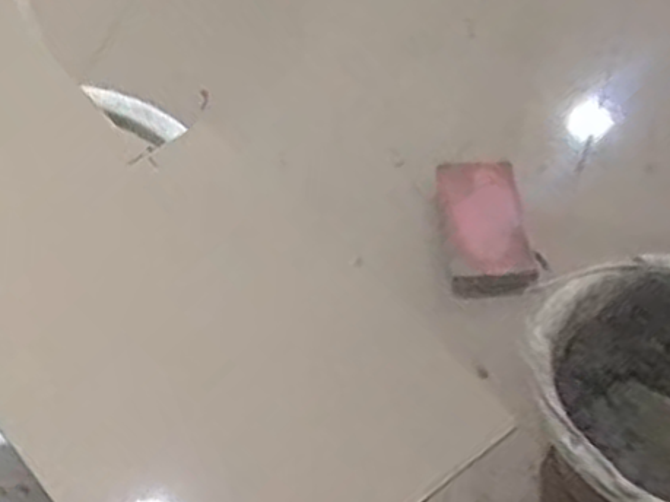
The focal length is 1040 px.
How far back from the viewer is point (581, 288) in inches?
36.06

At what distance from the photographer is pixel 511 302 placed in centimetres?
106.8

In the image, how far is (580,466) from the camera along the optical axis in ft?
2.730

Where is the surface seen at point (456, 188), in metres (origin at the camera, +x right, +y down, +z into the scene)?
(0.127, -0.064, 1.133)

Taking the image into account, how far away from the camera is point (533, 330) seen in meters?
0.896

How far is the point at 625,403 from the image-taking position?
91.1 cm

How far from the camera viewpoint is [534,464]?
0.979m

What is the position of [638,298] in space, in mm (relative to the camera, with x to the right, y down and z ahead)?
(261, 43, 923)

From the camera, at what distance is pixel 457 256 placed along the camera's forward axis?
1.102 meters

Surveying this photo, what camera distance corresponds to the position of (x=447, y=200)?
1126 millimetres

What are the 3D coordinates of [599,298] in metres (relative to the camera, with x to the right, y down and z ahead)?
(0.228, 0.043, 0.922)

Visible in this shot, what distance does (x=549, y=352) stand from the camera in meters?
0.888
